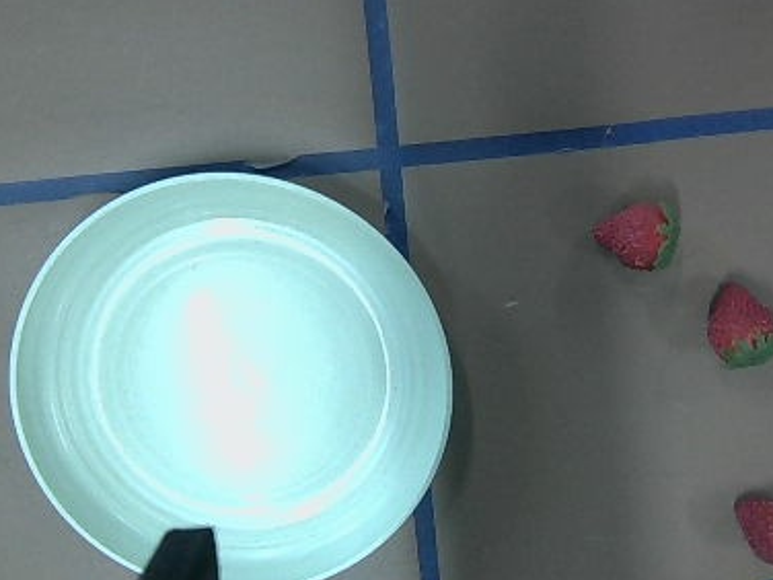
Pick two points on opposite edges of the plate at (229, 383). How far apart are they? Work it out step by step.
Real size: about 19.9 cm
Edges: (18, 324), (447, 439)
Size in pixels = sqrt((447 - 18)^2 + (439 - 324)^2) = 444 px
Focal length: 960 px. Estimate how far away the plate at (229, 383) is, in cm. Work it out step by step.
Depth = focal length * real size / size in pixels = 960 * 19.9 / 444 = 43.0 cm
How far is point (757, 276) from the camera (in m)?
0.456
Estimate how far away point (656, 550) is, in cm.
48.7
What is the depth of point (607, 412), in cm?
46.9
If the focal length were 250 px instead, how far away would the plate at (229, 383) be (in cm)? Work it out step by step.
Depth = focal length * real size / size in pixels = 250 * 19.9 / 444 = 11.2 cm
